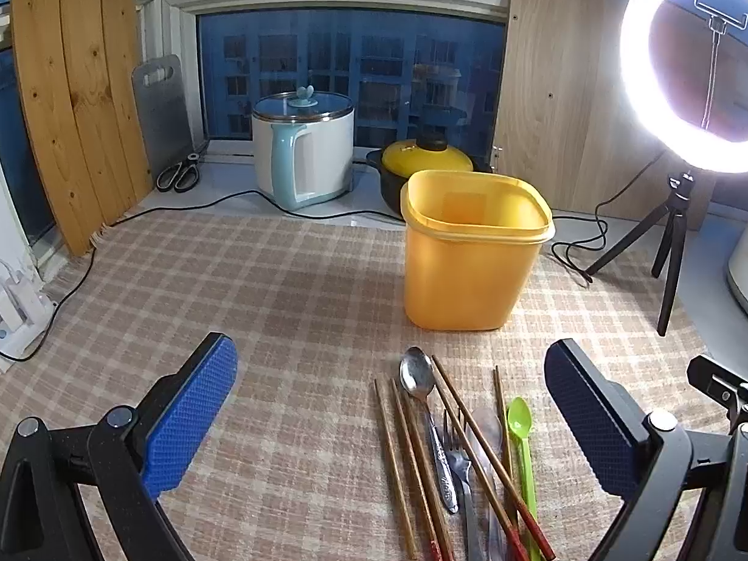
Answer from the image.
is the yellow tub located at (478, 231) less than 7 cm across Nope.
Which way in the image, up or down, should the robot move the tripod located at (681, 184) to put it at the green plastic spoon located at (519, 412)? down
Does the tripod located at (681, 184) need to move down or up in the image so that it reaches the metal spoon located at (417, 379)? down
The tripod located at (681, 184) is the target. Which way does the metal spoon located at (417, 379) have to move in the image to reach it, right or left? right
